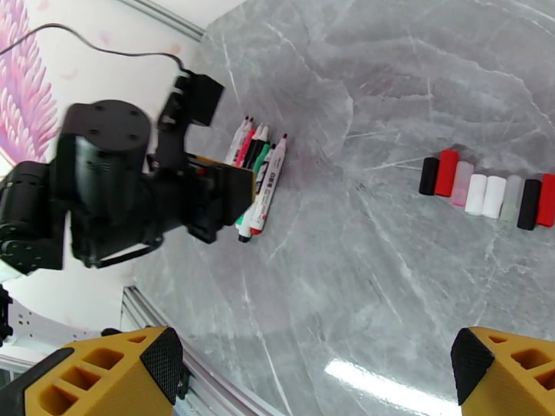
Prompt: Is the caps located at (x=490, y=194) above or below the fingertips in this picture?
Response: Above

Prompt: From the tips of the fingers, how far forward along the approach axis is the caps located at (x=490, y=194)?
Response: 14.1 centimeters

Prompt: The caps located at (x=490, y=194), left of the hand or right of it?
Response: Right

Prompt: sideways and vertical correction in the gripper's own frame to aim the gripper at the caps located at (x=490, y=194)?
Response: Right by 13.4 centimeters, down by 2.2 centimeters

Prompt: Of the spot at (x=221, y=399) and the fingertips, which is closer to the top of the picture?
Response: The fingertips

